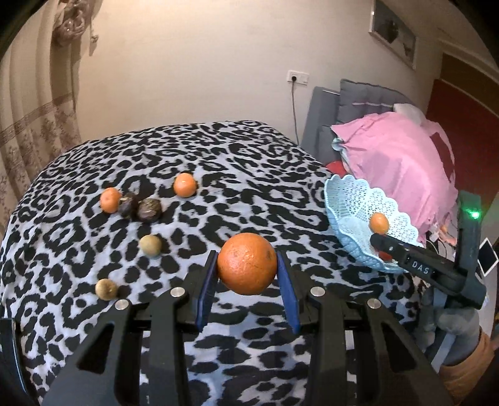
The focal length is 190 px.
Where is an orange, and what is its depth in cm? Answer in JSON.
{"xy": [246, 261], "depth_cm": 10.2}
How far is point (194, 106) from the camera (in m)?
1.075
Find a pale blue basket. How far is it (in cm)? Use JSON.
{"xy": [352, 202], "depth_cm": 34.1}
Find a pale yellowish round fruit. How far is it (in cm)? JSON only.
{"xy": [149, 244], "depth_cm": 21.1}
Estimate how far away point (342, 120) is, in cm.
126.3
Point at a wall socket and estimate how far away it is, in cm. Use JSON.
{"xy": [302, 78], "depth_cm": 116.2}
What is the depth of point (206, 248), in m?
0.243
